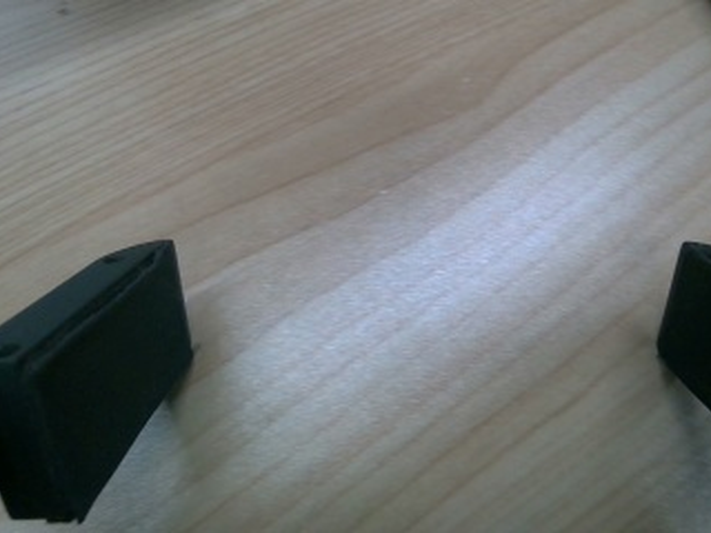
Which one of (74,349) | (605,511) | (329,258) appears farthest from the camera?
(329,258)

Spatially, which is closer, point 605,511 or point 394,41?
point 605,511

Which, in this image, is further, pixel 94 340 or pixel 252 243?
pixel 252 243

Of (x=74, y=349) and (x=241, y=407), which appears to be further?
(x=241, y=407)

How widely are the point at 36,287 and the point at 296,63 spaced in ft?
0.264

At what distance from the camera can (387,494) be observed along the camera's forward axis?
0.288 ft

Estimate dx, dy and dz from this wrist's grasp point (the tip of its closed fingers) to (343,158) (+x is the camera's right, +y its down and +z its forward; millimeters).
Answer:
(-21, -28, 5)

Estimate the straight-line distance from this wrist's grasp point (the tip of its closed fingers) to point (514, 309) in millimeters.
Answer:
20

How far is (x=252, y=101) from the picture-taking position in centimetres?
12.4

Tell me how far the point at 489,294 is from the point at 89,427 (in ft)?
0.242

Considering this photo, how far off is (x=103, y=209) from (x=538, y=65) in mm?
113

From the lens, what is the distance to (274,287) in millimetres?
104

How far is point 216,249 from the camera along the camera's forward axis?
0.356 feet

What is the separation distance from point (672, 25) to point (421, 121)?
79 mm

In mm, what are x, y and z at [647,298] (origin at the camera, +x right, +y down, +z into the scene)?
(63, 7, 98)

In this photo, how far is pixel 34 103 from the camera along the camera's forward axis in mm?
127

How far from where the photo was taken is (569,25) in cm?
12.8

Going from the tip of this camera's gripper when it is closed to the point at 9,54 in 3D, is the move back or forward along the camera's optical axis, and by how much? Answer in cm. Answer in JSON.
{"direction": "forward", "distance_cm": 2.3}

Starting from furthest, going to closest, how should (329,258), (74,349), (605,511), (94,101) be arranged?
(94,101)
(329,258)
(605,511)
(74,349)

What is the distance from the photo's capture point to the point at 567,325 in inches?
3.83

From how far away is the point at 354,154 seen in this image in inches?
4.56

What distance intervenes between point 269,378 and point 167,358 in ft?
0.072

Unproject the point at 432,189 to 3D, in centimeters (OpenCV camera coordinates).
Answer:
(1.8, -1.8, 11.1)

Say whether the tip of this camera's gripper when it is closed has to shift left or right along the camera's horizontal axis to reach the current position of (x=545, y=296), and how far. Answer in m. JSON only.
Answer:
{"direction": "right", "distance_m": 0.022}

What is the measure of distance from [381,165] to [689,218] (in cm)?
7.2

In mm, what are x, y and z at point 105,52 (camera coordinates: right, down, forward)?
(-66, -57, 132)

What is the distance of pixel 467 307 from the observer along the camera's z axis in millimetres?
100
